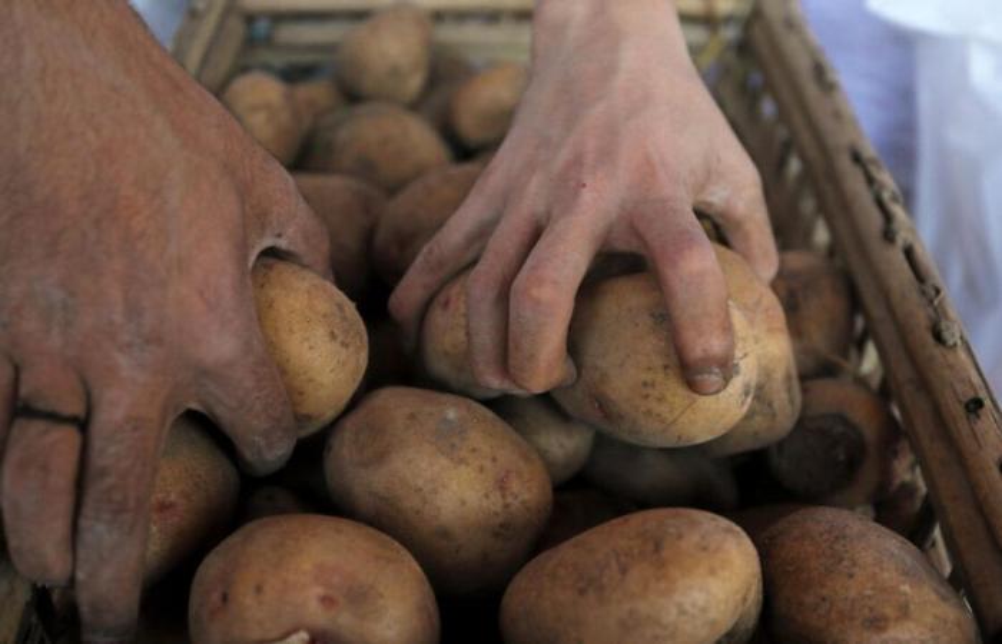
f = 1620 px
Does the camera see point (15, 457) from a shorter distance than point (674, 205)?

yes

Not the pixel distance, the real one: how far is point (471, 241) from the potato at pixel (440, 484)?

11.2 centimetres

For the log: distance between point (15, 457) and point (674, 205)?

25.4 centimetres

does the camera sit more than 100 centimetres from the potato at pixel (440, 484)

no

